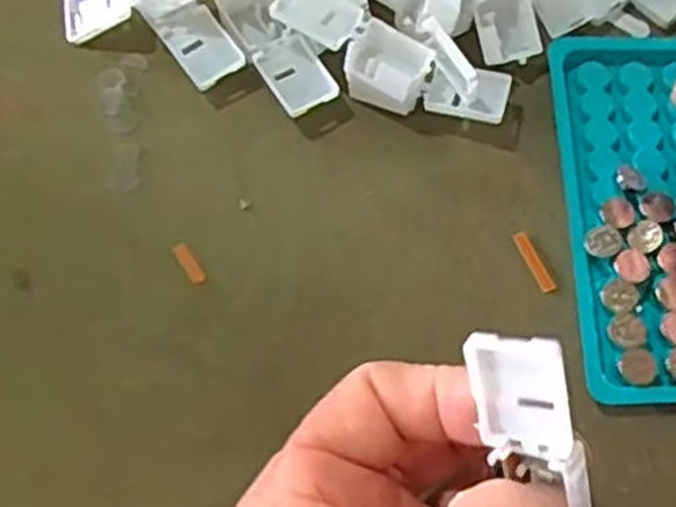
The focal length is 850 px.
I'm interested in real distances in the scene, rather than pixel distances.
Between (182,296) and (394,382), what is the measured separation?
0.10 m

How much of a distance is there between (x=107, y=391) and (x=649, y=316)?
0.554 feet

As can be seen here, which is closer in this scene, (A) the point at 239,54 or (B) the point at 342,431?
(B) the point at 342,431

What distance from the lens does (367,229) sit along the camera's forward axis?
0.28 meters

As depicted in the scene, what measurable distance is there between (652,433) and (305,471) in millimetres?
130

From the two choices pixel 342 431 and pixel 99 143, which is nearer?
pixel 342 431

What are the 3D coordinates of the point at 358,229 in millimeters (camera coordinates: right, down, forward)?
(7, -8, 285)

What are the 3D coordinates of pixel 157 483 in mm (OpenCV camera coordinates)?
(-52, 67, 250)

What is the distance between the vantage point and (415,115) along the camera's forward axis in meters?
0.30

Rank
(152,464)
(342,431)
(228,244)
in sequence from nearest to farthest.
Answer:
(342,431) → (152,464) → (228,244)

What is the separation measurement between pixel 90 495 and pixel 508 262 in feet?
0.48

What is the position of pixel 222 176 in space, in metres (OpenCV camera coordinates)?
(-0.039, -0.026, 0.288)

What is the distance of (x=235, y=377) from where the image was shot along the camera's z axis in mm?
261

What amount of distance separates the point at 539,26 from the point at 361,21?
0.07m

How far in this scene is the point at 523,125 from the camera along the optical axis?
0.974 ft

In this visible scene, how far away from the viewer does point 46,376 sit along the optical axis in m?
0.26

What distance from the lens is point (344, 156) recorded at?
0.29m

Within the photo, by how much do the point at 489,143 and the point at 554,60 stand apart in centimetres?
3.8

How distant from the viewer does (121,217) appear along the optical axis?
28.0cm

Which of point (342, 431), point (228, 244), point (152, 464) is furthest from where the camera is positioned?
point (228, 244)

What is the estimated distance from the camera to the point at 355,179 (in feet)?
0.95

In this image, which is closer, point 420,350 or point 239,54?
point 420,350

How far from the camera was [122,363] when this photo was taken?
26.5cm
